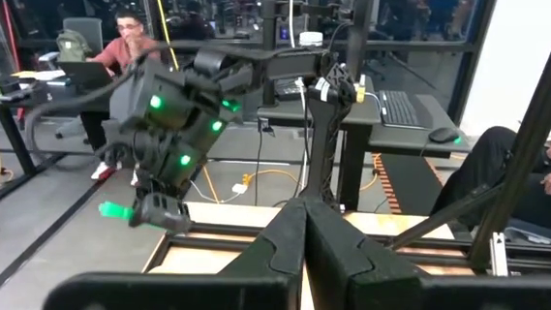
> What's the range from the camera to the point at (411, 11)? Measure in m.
3.085 metres, roughly.
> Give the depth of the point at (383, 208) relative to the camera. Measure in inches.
The point at (383, 208) sits about 80.5 inches away.
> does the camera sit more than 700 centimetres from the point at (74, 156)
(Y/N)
N
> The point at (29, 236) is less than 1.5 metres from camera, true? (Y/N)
N
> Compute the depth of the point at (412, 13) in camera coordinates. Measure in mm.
Depth: 3089 millimetres.
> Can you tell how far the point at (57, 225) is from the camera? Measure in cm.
The camera is 207.4 centimetres from the point at (57, 225).
